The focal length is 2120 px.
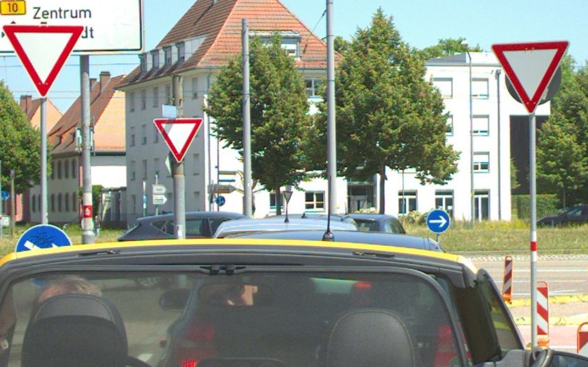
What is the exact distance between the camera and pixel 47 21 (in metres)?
25.5

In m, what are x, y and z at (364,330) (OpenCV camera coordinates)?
(0.15, 0.32, 4.66)

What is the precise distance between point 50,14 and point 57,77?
4.29 metres

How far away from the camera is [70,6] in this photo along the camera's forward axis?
25.6 metres

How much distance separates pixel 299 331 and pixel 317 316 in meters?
0.06

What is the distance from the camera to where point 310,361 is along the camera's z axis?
467cm

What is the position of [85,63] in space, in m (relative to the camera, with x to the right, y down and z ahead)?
(-2.10, -1.20, 21.45)

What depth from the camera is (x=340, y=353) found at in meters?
4.63

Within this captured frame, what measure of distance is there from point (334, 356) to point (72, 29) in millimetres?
17027

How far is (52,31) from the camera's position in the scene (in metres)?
21.5

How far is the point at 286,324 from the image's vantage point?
4.67 m

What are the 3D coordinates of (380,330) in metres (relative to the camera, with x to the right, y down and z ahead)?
(0.19, 0.32, 4.66)

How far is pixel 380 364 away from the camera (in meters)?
4.66

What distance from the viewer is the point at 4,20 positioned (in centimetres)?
2510

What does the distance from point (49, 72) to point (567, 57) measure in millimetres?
5225

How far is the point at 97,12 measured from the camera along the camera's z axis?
25.6 m
